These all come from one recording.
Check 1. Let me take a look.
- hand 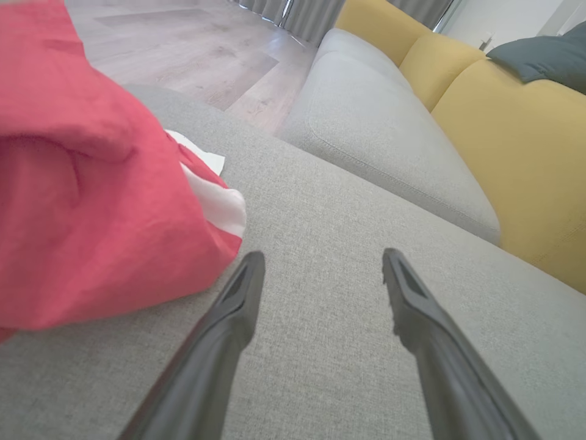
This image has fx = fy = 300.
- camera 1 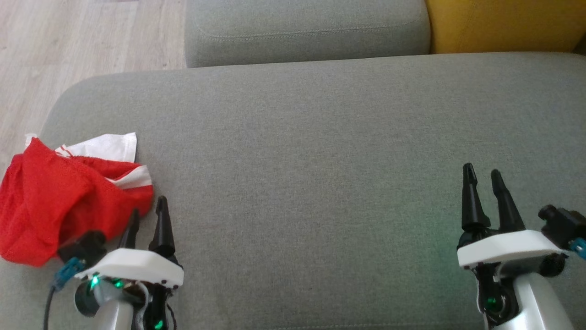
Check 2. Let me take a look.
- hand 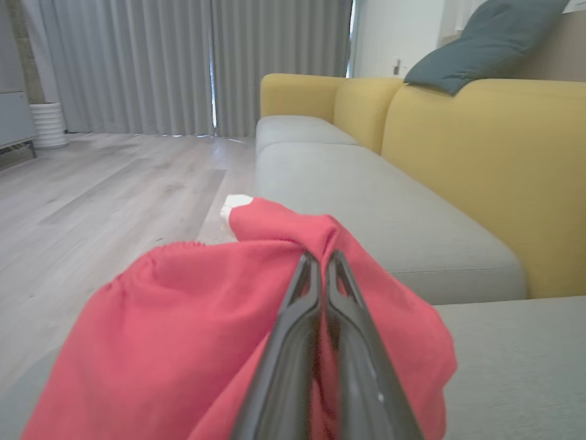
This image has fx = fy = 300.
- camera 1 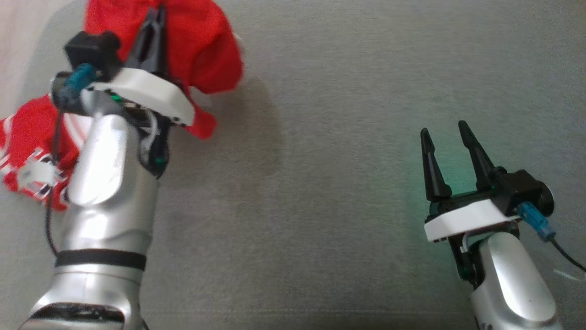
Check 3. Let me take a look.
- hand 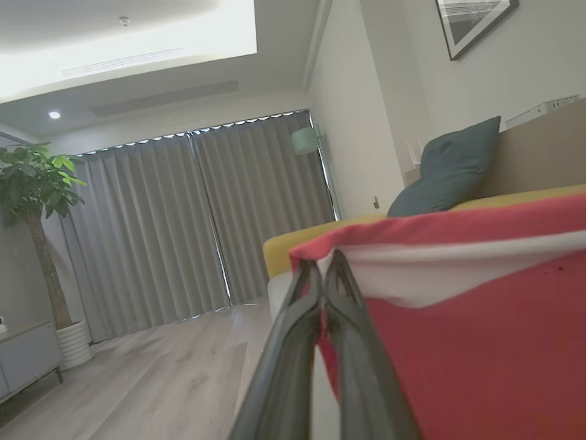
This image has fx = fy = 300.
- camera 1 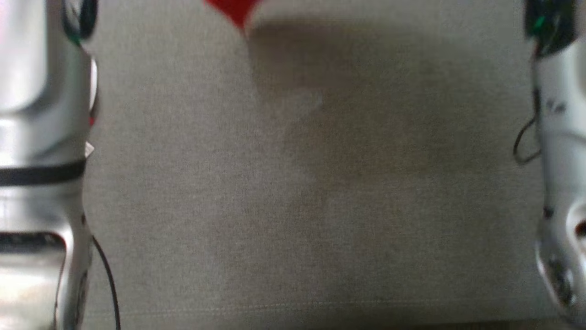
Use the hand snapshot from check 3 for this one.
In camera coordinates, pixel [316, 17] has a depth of 251 cm.
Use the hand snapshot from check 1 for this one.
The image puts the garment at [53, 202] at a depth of 12 cm.
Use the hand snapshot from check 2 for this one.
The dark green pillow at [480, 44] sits 93 cm from the camera.
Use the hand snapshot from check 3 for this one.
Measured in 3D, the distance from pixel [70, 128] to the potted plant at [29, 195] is 118 cm.
